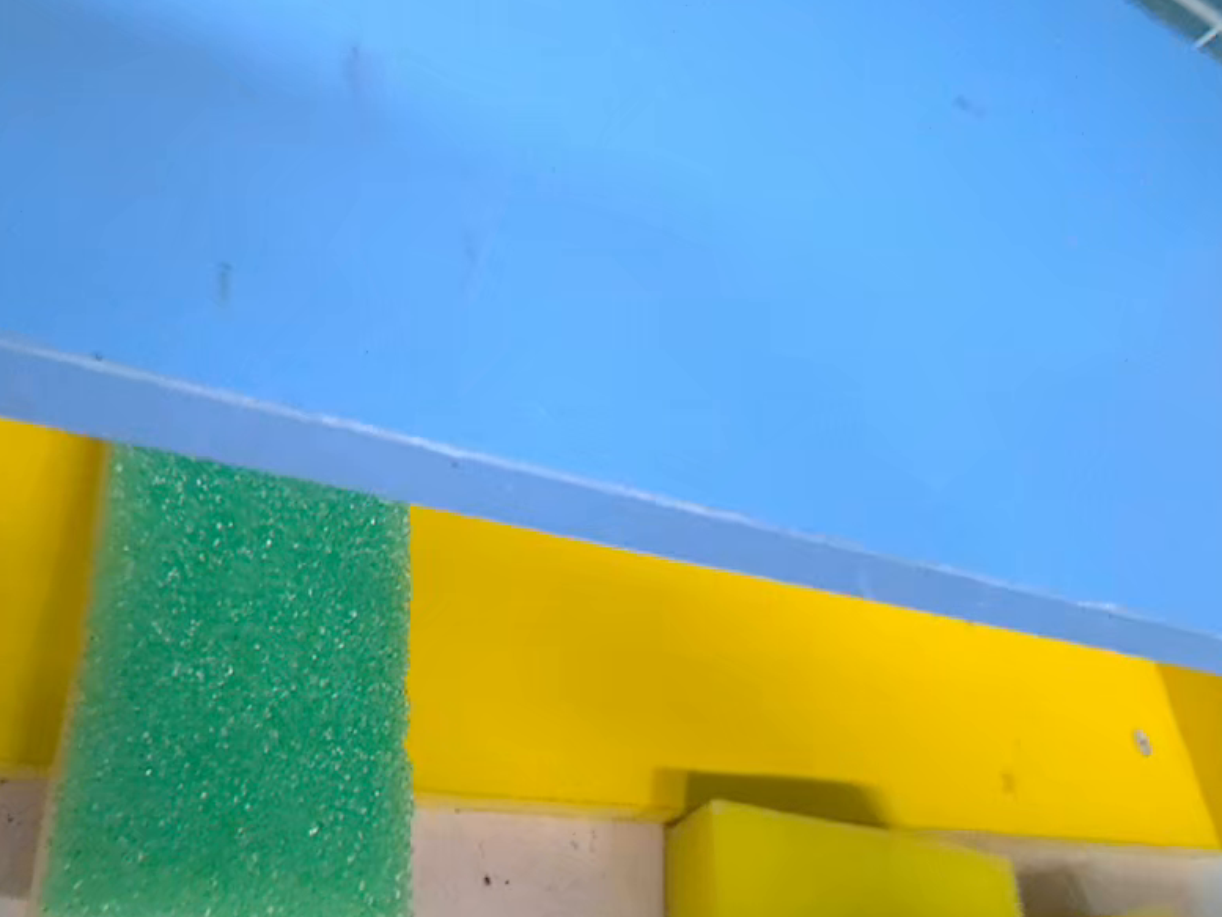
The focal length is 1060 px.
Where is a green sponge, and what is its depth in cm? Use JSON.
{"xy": [224, 705], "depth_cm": 20.7}
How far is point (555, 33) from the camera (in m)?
0.159
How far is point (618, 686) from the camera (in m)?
0.285
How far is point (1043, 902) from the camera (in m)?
0.351
